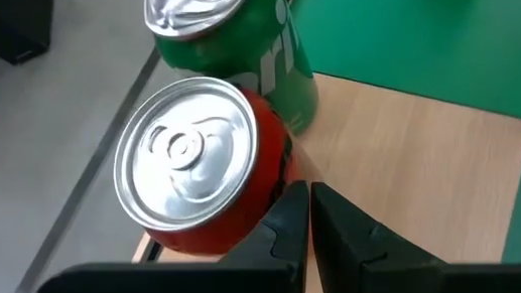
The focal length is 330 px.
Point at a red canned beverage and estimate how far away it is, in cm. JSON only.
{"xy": [208, 168], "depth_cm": 10.9}
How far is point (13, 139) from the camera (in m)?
1.65
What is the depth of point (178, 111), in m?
0.12
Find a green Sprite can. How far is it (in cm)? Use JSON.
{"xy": [217, 10], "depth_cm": 12.6}
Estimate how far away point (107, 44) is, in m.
1.69
